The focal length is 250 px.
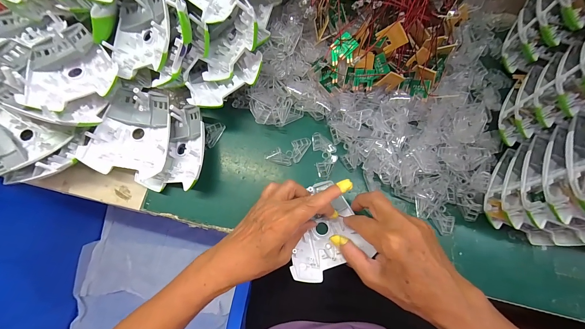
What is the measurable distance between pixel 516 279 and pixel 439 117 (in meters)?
0.228

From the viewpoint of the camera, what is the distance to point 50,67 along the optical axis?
301mm

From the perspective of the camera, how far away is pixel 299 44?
0.335m

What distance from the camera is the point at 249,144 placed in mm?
351

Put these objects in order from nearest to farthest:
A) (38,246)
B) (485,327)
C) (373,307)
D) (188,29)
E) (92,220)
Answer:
(485,327) → (188,29) → (373,307) → (38,246) → (92,220)

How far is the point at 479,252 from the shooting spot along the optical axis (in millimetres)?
324

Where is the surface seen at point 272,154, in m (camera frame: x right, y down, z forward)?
(-0.027, -0.014, 0.344)

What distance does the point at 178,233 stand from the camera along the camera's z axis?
27.57 inches

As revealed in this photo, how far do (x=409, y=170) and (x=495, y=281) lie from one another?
0.587 feet

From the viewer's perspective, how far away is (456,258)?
0.321 metres

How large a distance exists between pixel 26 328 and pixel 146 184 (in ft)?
1.803

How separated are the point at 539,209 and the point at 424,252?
0.159 metres

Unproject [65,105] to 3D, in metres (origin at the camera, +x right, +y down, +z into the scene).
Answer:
(-0.261, -0.067, 0.286)

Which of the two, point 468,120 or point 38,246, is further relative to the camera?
point 38,246

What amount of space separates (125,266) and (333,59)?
0.747 metres

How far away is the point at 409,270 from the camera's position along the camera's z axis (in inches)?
8.78

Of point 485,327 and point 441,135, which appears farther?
point 441,135

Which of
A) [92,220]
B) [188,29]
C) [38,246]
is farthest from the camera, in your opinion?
[92,220]

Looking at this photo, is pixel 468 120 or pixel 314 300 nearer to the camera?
pixel 468 120

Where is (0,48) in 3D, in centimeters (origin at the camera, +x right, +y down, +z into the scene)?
(-34.7, -13.7, 29.6)

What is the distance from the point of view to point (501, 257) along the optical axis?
1.060ft

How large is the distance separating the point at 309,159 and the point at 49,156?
0.331 m

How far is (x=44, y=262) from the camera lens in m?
0.555
